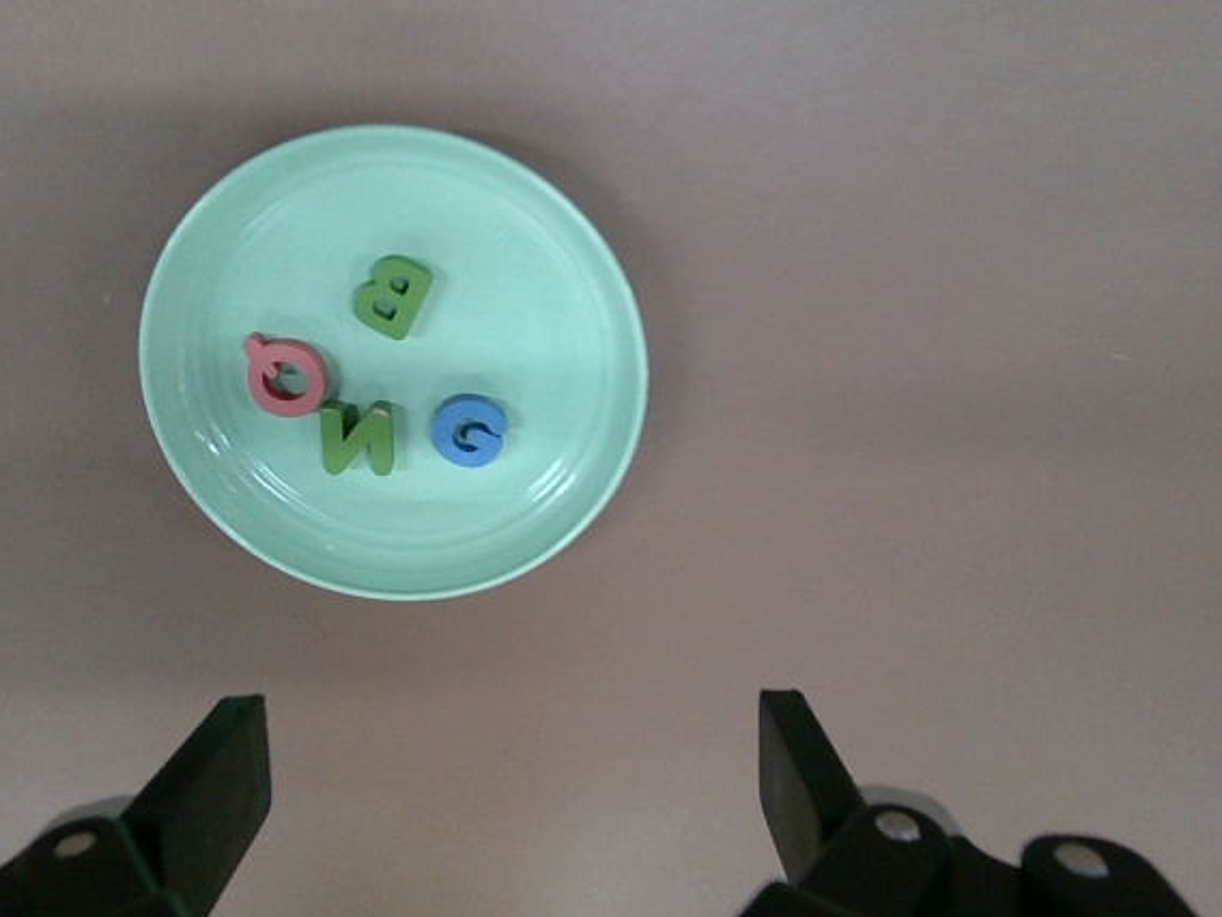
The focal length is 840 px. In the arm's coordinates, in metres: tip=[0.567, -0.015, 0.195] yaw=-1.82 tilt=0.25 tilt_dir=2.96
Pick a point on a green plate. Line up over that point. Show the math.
Green plate: at (528, 323)
Spot straight below the gripper: (529, 377)
Offset right in the image ≈ 0.000 m
Offset up in the image ≈ 0.023 m
Image right, in the arm's axes = (cos(yaw), sin(yaw)) = (cos(-1.82), sin(-1.82)) = (-0.247, -0.969)
Image up, in the arm's axes = (-sin(yaw), cos(yaw)) = (0.969, -0.247)
Move = offset right · image right + offset up · image up = 0.000 · (-0.247, -0.969) + 0.023 · (0.969, -0.247) = (0.022, -0.006) m
New position = tip + move = (0.567, -0.015) + (0.022, -0.006) = (0.589, -0.021) m
Distance to move = √(0.022² + (-0.006)²) = 0.023 m
Lined up already (within 0.02 m)? 0.023 ≥ 0.02, so no
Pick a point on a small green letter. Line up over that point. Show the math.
Small green letter: at (388, 302)
Spot straight below the gripper: (529, 377)
Offset right in the image ≈ -0.056 m
Offset up in the image ≈ 0.033 m
Image right, in the arm's axes = (cos(yaw), sin(yaw)) = (cos(-1.82), sin(-1.82)) = (-0.247, -0.969)
Image up, in the arm's axes = (-sin(yaw), cos(yaw)) = (0.969, -0.247)
Move = offset right · image right + offset up · image up = -0.056 · (-0.247, -0.969) + 0.033 · (0.969, -0.247) = (0.046, 0.046) m
New position = tip + move = (0.567, -0.015) + (0.046, 0.046) = (0.613, 0.031) m
Distance to move = √(0.046² + 0.046²) = 0.065 m
Lined up already (within 0.02 m)? 0.065 ≥ 0.02, so no
